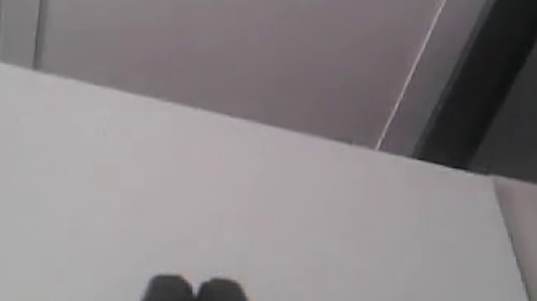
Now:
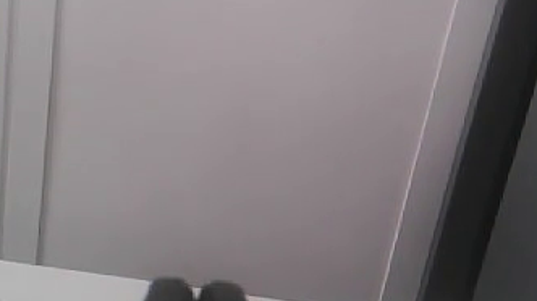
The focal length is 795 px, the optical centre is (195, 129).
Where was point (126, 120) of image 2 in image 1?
out of view
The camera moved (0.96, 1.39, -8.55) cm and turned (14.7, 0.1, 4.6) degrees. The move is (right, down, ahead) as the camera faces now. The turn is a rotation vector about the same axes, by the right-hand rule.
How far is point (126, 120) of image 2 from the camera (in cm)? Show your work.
Match in image 1: out of view, so can't triangulate
Estimated depth ≈ 117.2 cm
